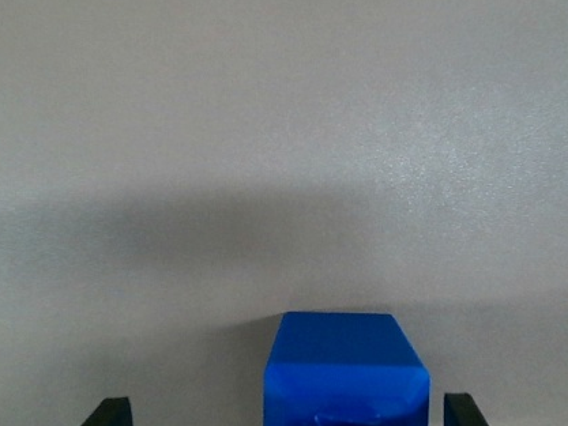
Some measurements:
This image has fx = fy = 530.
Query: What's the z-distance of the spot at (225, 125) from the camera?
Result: 213 mm
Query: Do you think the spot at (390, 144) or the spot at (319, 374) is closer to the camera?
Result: the spot at (319, 374)
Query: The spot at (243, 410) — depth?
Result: 215 mm
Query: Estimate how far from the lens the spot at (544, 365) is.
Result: 205 mm
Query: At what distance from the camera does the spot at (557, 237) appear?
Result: 204 mm
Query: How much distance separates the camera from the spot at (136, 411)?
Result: 218 mm
